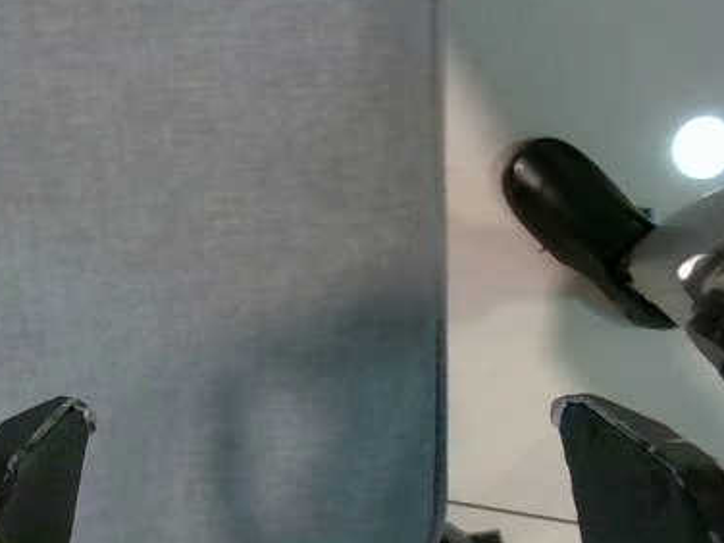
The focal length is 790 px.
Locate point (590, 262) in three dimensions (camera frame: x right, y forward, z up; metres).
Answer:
(0.178, 0.646, 0.005)

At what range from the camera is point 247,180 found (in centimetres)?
20.5

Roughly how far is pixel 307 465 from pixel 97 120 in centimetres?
11.1

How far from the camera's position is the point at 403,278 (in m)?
0.219

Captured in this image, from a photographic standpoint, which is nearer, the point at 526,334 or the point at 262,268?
the point at 262,268

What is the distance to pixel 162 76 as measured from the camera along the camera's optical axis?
0.648 feet

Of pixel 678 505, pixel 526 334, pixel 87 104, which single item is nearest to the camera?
pixel 678 505

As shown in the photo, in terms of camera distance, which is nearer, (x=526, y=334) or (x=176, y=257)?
(x=176, y=257)

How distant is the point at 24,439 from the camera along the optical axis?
8.7 centimetres

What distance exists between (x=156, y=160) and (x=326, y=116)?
0.148ft

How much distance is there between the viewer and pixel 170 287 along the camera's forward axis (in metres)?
0.206

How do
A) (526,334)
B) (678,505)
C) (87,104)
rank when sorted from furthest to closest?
1. (526,334)
2. (87,104)
3. (678,505)

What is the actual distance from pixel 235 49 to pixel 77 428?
4.87 inches

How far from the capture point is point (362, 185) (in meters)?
0.213

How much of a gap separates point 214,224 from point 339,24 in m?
0.060

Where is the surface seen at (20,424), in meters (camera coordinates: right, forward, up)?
(-0.044, 0.095, -0.019)

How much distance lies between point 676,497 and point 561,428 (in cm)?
3.4

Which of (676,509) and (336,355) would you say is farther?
(336,355)

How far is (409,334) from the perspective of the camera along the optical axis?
22.2 centimetres

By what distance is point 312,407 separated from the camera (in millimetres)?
220

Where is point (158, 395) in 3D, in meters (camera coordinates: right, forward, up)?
(-0.056, 0.209, -0.034)

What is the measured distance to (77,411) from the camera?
10.6 centimetres
